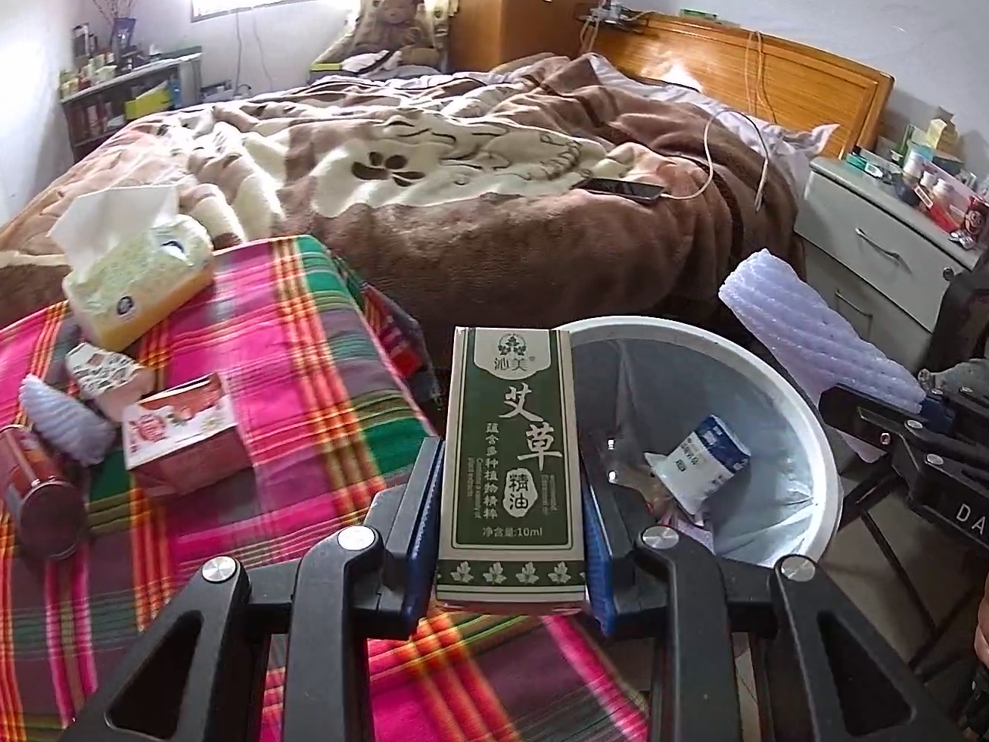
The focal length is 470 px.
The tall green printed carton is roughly 0.030 m across.
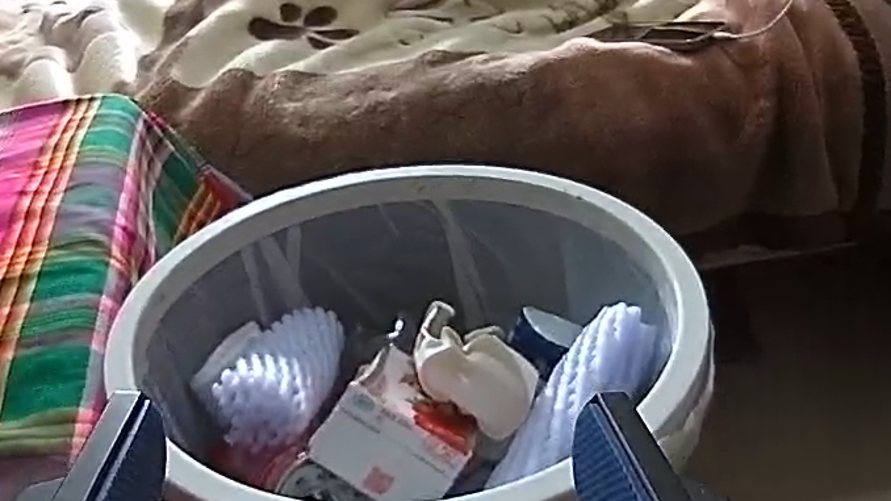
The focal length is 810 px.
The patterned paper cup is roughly 0.034 m across.
